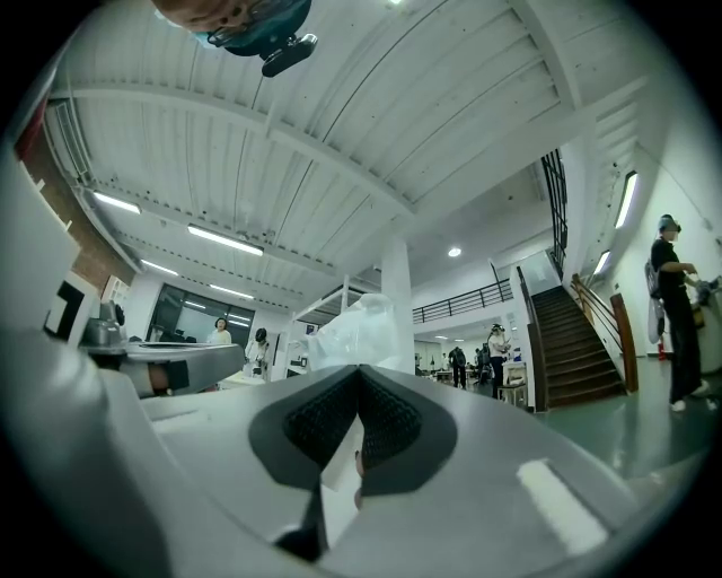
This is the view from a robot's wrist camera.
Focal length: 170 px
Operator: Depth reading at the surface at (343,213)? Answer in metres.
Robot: 2.06 m
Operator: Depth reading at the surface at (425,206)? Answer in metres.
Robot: 1.70 m
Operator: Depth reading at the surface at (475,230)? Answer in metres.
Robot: 5.53 m
